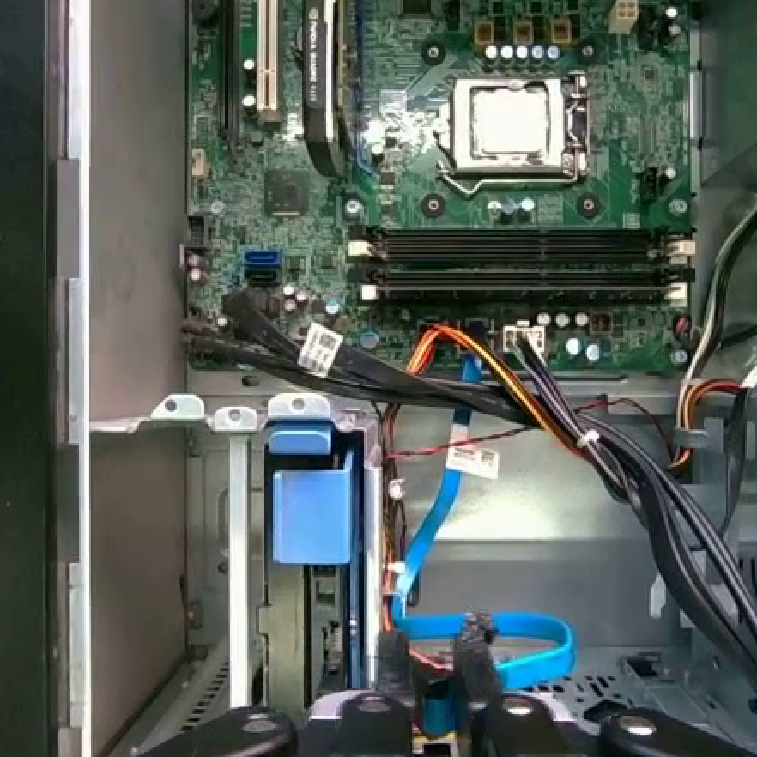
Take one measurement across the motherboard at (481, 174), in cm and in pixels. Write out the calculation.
Actual size: about 24.0 cm
Edges: (191, 174), (690, 174)
Size in the image = 690 - 191 = 499 px
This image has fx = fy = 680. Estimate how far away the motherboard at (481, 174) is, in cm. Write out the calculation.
Depth = focal length * actual size / size in the image = 680 * 24.0 / 499 = 32.7 cm
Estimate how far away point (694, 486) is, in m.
0.282
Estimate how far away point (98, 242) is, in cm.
24.0
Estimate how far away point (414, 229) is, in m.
0.322
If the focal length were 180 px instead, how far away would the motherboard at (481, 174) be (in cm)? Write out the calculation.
Depth = focal length * actual size / size in the image = 180 * 24.0 / 499 = 8.7 cm
